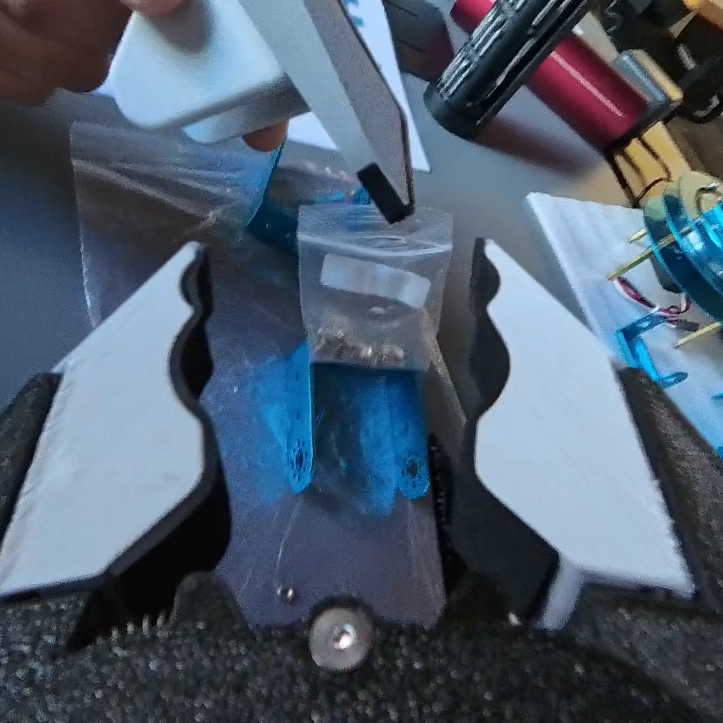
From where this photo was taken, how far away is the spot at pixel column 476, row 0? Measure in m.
0.453 m
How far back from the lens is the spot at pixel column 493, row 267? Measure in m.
0.118 m
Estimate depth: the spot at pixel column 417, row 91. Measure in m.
0.402 m
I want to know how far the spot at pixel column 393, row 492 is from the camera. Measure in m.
0.247 m
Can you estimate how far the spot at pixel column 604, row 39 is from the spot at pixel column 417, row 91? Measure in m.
0.461 m
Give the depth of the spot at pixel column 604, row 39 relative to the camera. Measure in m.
0.683 m
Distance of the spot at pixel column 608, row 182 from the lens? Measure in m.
0.494 m
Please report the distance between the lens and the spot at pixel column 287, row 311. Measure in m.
0.258 m
